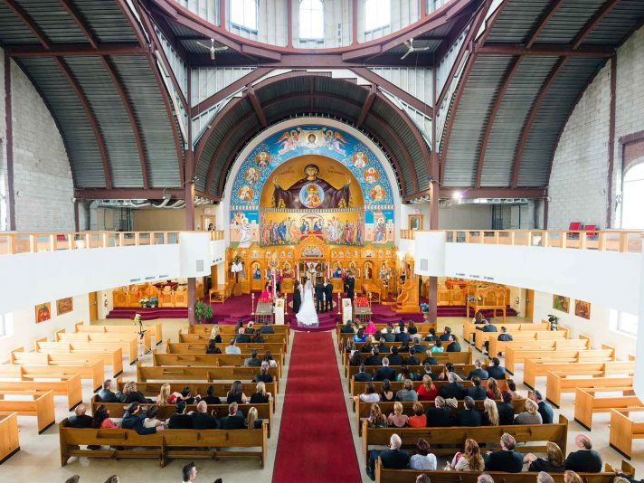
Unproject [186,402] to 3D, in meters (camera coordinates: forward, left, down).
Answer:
(8.38, 3.22, 3.83)

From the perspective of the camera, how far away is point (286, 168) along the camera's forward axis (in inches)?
1011

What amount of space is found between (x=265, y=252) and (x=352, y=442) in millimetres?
16940

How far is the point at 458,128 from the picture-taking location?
56.7 feet

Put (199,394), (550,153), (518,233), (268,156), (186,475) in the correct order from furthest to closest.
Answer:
1. (268,156)
2. (550,153)
3. (518,233)
4. (199,394)
5. (186,475)

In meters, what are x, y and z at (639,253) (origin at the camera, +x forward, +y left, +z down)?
(9.49, -8.23, 0.32)

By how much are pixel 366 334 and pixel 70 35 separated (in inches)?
624

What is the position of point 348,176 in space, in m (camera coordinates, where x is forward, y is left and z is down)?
(25.52, -1.87, -4.62)

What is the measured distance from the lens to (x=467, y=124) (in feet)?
56.5

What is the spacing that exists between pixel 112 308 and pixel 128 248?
338 inches

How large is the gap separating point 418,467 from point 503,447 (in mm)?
1485

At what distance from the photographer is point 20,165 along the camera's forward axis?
1409cm

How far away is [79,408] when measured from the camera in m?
7.40

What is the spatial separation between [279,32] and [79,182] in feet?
41.3

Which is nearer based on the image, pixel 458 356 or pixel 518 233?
pixel 458 356

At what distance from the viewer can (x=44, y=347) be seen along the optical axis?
41.9 ft

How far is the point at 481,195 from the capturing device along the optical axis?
18939mm

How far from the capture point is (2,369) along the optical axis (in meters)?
10.7

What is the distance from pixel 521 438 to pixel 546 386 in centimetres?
427

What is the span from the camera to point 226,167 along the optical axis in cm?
2274

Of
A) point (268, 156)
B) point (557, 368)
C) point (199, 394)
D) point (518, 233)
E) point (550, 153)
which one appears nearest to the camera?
point (199, 394)

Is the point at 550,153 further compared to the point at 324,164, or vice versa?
the point at 324,164

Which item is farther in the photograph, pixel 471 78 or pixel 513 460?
pixel 471 78
